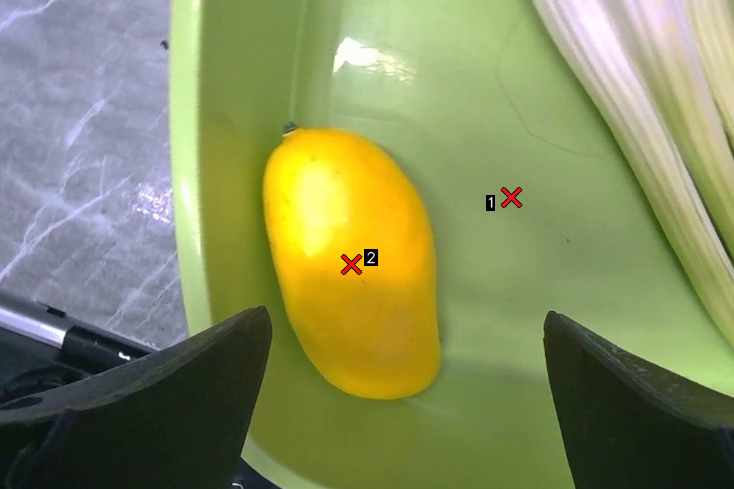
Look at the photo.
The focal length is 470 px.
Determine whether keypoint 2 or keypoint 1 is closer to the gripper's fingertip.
Looks like keypoint 2.
